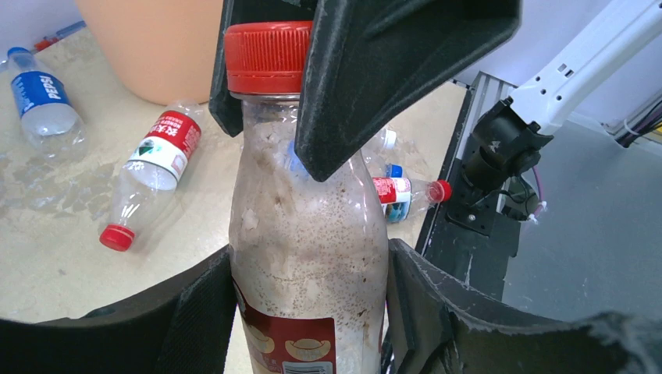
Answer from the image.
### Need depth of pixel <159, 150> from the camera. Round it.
approximately 17 inches

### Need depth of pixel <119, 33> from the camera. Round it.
approximately 17 inches

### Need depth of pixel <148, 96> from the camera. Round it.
approximately 20 inches

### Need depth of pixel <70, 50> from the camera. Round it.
approximately 23 inches

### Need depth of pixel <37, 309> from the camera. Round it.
approximately 14 inches

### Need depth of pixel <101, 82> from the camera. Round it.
approximately 22 inches

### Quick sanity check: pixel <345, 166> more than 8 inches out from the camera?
no

